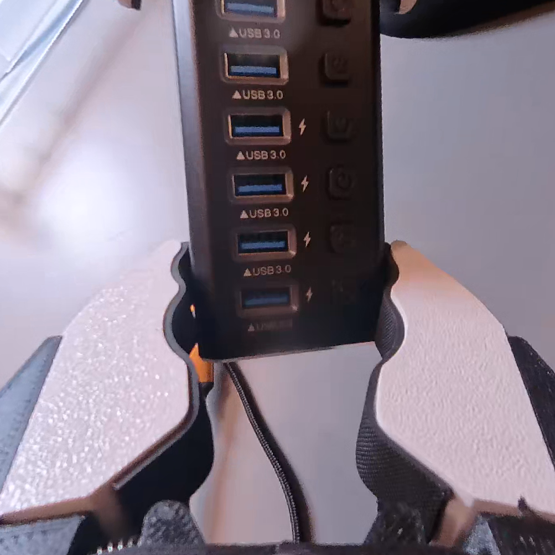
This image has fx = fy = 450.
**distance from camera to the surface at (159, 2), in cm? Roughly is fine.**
That's 32 centimetres.

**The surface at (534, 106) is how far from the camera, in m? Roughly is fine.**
Roughly 0.22 metres.

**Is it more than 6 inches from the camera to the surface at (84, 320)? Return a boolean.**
False

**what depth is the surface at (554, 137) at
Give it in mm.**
About 211 millimetres.

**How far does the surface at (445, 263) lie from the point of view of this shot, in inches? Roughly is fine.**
Its depth is about 8 inches.

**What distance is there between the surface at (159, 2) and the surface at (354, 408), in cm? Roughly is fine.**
Straight line: 30 centimetres.

